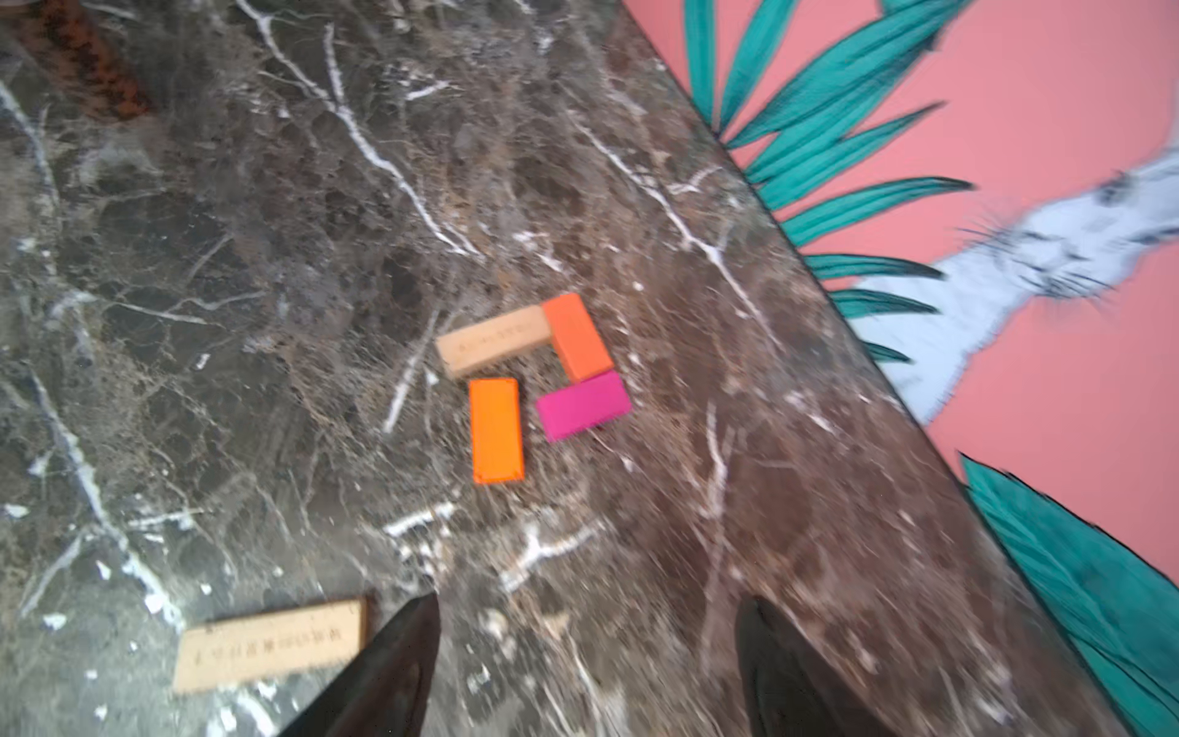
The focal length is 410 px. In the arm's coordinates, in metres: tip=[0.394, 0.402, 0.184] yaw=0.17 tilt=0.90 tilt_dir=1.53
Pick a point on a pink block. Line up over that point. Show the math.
Pink block: at (595, 400)
Spot straight below the gripper: (510, 587)
Error right in the image ~ 0.046 m
Error up in the image ~ 0.107 m
Image right, in the arm's axes = (cos(yaw), sin(yaw)) = (cos(0.17), sin(0.17)) = (0.986, 0.169)
Image up, in the arm's axes = (-sin(yaw), cos(yaw)) = (-0.169, 0.986)
Move = error right * image right + error up * image up = 0.046 * (0.986, 0.169) + 0.107 * (-0.169, 0.986) = (0.027, 0.113) m
New position = tip + move = (0.394, 0.402) + (0.027, 0.113) = (0.421, 0.515) m
Length of the move = sqrt(0.027**2 + 0.113**2) = 0.116 m
Lined up to begin with (within 0.02 m)? 0.116 >= 0.02, so no
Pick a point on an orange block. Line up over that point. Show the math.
Orange block: at (579, 344)
Spot straight below the gripper: (510, 587)
Error right in the image ~ 0.034 m
Error up in the image ~ 0.144 m
Image right, in the arm's axes = (cos(yaw), sin(yaw)) = (cos(0.17), sin(0.17)) = (0.986, 0.169)
Image up, in the arm's axes = (-sin(yaw), cos(yaw)) = (-0.169, 0.986)
Move = error right * image right + error up * image up = 0.034 * (0.986, 0.169) + 0.144 * (-0.169, 0.986) = (0.009, 0.148) m
New position = tip + move = (0.394, 0.402) + (0.009, 0.148) = (0.403, 0.550) m
Length of the move = sqrt(0.009**2 + 0.148**2) = 0.148 m
Lined up to begin with (within 0.02 m)? 0.148 >= 0.02, so no
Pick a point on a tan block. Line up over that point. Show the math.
Tan block: at (247, 648)
Spot straight below the gripper: (510, 587)
Error right in the image ~ -0.123 m
Error up in the image ~ -0.025 m
Image right, in the arm's axes = (cos(yaw), sin(yaw)) = (cos(0.17), sin(0.17)) = (0.986, 0.169)
Image up, in the arm's axes = (-sin(yaw), cos(yaw)) = (-0.169, 0.986)
Move = error right * image right + error up * image up = -0.123 * (0.986, 0.169) + (-0.025) * (-0.169, 0.986) = (-0.117, -0.045) m
New position = tip + move = (0.394, 0.402) + (-0.117, -0.045) = (0.277, 0.357) m
Length of the move = sqrt((-0.117)**2 + (-0.045)**2) = 0.125 m
Lined up to begin with (within 0.02 m)? 0.125 >= 0.02, so no
